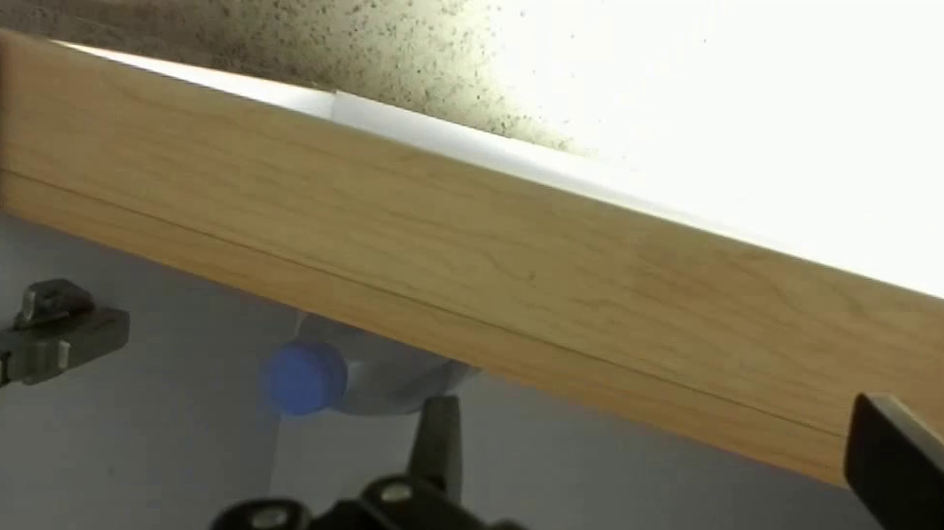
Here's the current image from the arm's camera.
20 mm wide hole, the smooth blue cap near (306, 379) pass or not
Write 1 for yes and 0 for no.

0

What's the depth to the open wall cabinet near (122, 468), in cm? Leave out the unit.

42.1

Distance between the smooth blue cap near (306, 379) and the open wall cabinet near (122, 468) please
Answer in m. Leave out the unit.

0.202

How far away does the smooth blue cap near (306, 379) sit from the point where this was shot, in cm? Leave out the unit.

29.5

